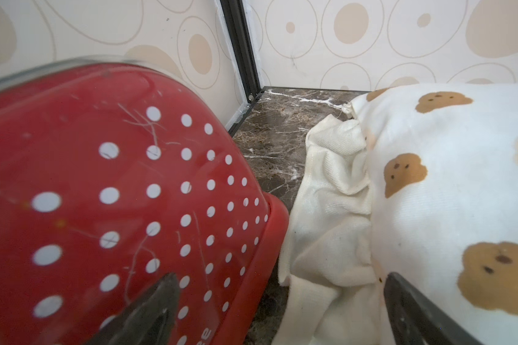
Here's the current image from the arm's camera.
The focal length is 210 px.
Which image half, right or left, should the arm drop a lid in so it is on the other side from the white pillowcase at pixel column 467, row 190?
left

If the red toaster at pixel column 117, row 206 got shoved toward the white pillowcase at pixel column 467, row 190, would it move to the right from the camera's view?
yes

